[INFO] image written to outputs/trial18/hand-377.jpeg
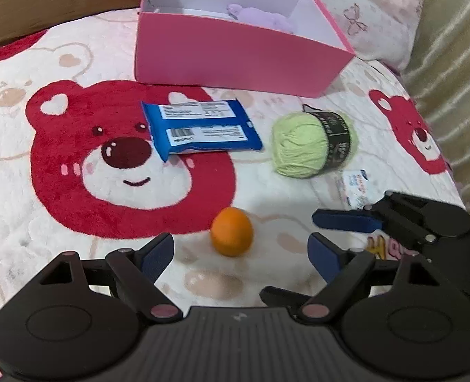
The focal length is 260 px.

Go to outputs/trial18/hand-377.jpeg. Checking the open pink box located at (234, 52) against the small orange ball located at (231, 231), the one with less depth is the small orange ball.
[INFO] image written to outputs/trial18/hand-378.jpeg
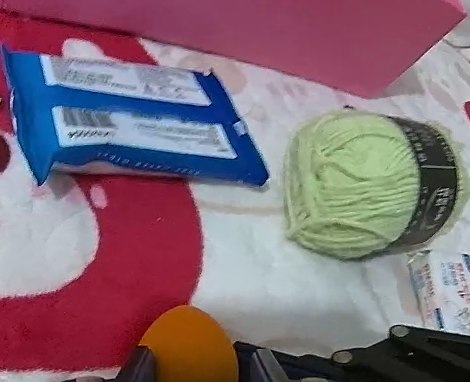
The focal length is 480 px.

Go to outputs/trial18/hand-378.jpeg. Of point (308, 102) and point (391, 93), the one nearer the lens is point (308, 102).
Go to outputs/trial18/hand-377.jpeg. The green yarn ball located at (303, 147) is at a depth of 257 mm.
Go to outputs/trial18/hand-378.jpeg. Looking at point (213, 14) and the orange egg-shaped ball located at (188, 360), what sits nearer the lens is the orange egg-shaped ball located at (188, 360).
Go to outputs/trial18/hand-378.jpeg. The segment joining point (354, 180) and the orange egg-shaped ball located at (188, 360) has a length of 111 mm.
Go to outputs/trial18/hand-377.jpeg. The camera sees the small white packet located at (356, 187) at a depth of 308 mm.
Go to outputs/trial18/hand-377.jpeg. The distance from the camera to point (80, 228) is 205 mm.
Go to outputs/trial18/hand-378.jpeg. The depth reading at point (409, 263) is 285 mm.
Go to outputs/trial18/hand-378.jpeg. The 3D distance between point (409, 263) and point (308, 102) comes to 126 mm.
